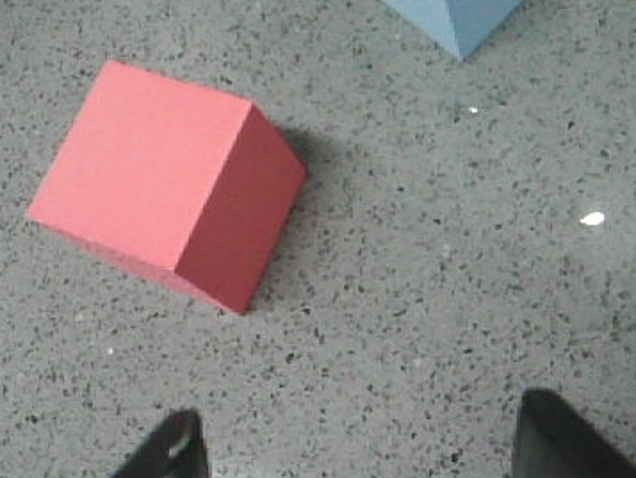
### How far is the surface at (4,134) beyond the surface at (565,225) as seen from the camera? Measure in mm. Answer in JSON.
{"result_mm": 84}

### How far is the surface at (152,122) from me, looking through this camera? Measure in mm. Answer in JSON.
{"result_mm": 296}

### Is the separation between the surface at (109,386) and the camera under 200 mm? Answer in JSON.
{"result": false}

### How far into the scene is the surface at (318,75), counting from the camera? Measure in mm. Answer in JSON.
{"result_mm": 354}

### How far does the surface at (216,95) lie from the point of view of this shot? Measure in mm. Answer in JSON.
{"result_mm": 292}

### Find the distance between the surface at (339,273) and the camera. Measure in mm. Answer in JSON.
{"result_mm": 325}

